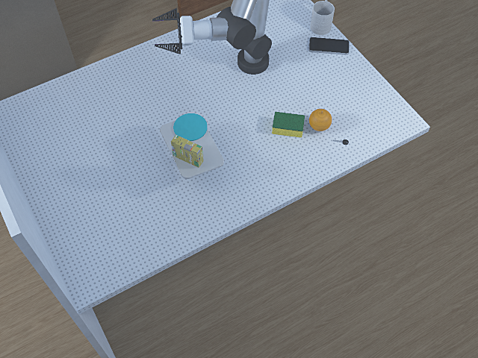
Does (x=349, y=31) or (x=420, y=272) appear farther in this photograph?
(x=349, y=31)

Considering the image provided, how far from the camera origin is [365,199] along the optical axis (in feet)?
9.026

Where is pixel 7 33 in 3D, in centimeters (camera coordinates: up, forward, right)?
(68.3, 276.9, -108.5)

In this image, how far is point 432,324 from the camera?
2438 millimetres

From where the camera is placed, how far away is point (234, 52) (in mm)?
2095

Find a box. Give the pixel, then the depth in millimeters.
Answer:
[187,151], 1685 millimeters

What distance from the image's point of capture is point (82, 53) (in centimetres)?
324.4

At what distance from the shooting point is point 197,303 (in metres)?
2.489

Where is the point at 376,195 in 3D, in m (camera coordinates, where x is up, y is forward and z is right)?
(-0.075, 2.764, 0.640)

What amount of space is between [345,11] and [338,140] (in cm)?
176.4

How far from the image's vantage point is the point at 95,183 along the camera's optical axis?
5.935ft

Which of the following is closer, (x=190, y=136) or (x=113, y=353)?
(x=190, y=136)

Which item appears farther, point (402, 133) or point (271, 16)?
point (271, 16)

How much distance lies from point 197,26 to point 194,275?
4.073 feet

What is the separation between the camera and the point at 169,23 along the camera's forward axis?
132.41 inches

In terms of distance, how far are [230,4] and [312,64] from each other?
5.070 ft

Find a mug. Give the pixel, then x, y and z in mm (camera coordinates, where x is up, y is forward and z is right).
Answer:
[322, 17], at (565, 2068, 291)

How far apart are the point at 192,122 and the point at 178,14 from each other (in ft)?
1.089

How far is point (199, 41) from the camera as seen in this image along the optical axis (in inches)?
83.62
